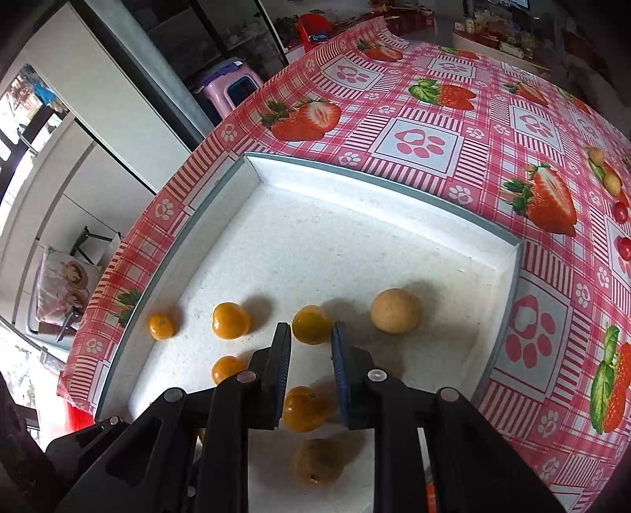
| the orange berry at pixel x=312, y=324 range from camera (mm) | 126 |
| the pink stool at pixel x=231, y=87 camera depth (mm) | 940 |
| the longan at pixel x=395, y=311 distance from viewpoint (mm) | 110 |
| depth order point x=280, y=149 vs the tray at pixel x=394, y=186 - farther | point x=280, y=149 |
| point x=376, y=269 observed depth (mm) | 144 |
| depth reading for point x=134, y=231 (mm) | 161 |
